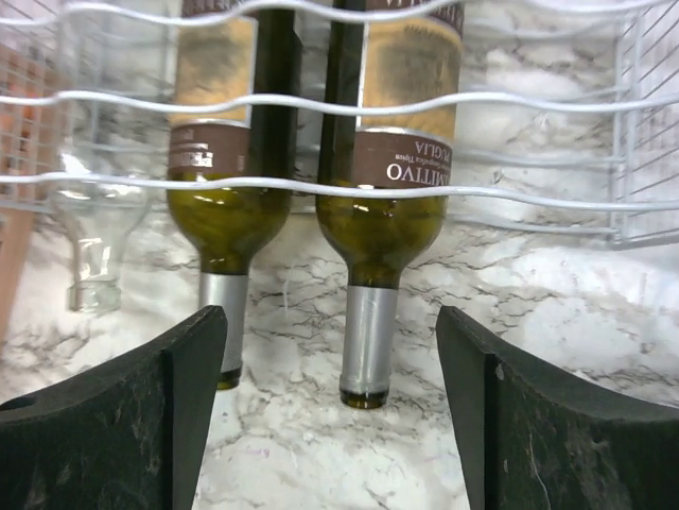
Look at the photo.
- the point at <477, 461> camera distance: 105 mm
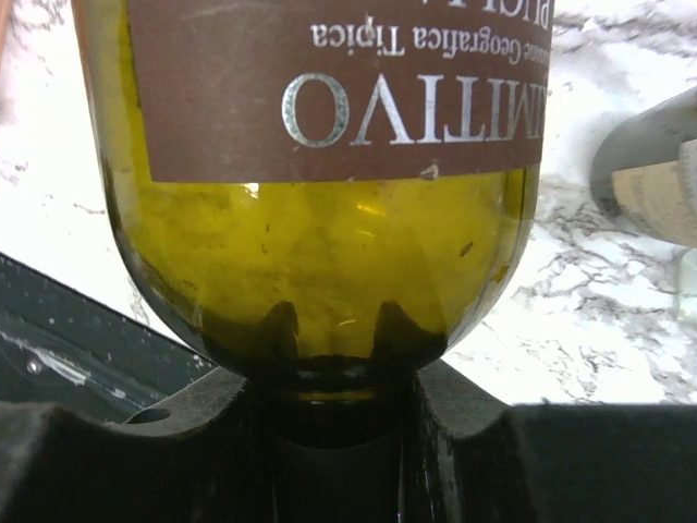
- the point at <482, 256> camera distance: 83 mm
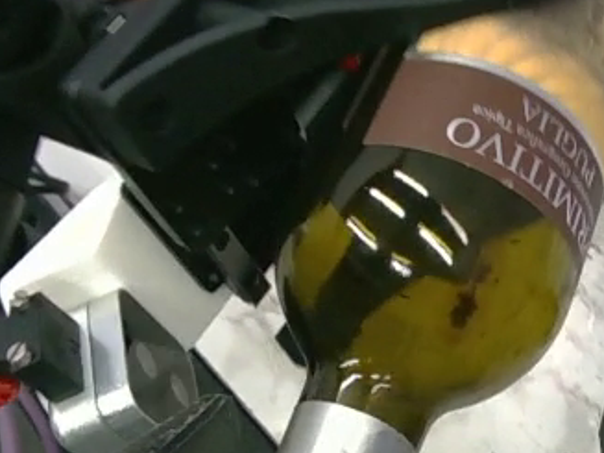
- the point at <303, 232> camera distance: 185 mm
